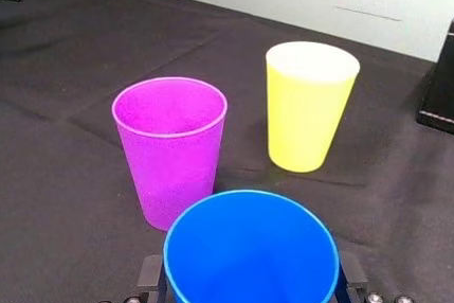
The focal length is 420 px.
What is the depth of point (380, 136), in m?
0.359
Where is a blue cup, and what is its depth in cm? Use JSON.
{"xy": [253, 261], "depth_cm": 18.9}
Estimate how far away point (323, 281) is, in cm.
16.4
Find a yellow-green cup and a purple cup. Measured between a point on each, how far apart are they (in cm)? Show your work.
Yellow-green cup: at (319, 89), depth ≈ 26.2 cm
Purple cup: at (168, 118), depth ≈ 27.1 cm
Offset in the image plane ≈ 9.7 cm
Depth offset = 27.1 - 26.2 = 0.9 cm
Straight-line distance = √(offset in the image plane² + depth offset²) = √(9.7² + 0.9²) = 9.7 cm
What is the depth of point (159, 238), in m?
0.260
